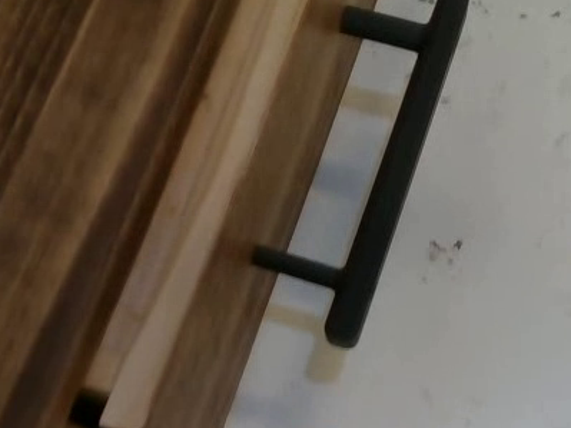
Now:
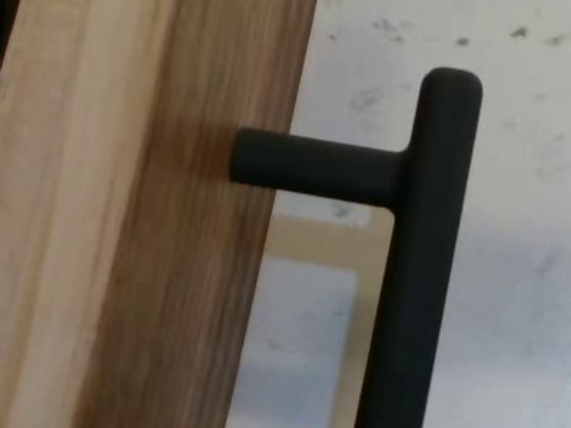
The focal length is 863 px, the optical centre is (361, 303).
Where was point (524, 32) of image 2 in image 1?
[560, 14]
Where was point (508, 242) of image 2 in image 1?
[540, 126]
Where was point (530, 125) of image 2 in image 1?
[559, 65]
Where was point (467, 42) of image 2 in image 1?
[526, 16]
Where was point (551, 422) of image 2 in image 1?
[555, 223]
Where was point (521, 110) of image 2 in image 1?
[555, 57]
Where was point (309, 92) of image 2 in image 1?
hidden
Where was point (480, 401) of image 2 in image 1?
[515, 209]
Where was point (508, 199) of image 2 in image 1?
[543, 103]
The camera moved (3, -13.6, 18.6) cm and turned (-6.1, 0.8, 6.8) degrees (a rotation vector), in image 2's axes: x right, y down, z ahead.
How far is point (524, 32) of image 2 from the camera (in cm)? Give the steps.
In image 1: (560, 14)
Lens distortion: small
With the camera's turn undone = (560, 14) rotated by (6.1, -0.8, -6.8) degrees = (513, -113)
Parallax in y = -113 − 32 = -145 px
Pixels from centre = -113 − 303 = -416 px
Depth = (focal length × move down − pixels from centre × move ahead) ÷ parallax = (863 × (-13.6) − (-416) × 18.6) ÷ (-145) = (-11736.8 − (-7737.6)) ÷ (-145) = -3999.2 ÷ (-145) = 27.6 cm
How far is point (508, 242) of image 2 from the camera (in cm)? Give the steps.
In image 1: (540, 126)
Lens distortion: small
With the camera's turn undone = (540, 126) rotated by (6.1, -0.8, -6.8) degrees = (504, 9)
Parallax in y = 9 − 242 = -233 px
Pixels from centre = 9 − 303 = -294 px
Depth = (focal length × move down − pixels from centre × move ahead) ÷ parallax = (863 × (-13.6) − (-294) × 18.6) ÷ (-233) = (-11736.8 − (-5468.4)) ÷ (-233) = -6268.4 ÷ (-233) = 26.9 cm
